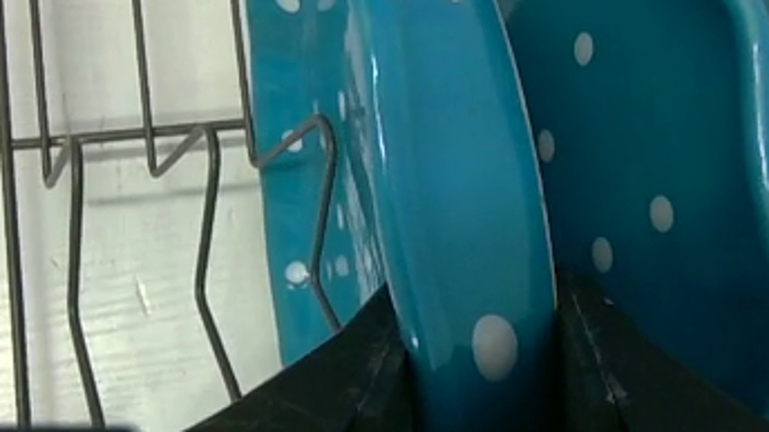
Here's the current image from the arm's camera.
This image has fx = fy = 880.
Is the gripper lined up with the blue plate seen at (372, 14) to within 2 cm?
No
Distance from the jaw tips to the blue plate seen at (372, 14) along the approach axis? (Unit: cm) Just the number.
0.8
